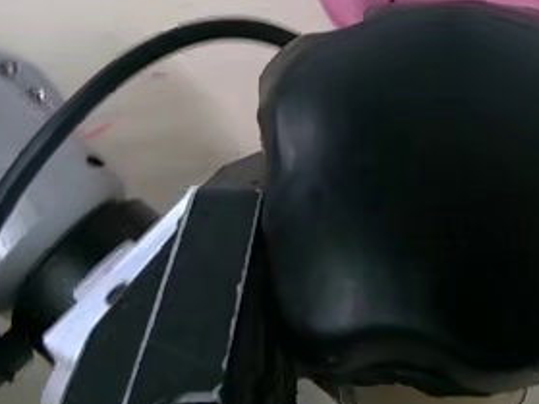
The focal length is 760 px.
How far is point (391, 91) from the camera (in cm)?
7.1
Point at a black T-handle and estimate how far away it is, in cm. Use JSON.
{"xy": [454, 178], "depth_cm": 6.7}
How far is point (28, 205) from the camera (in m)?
0.190
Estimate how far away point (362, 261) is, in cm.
6.4
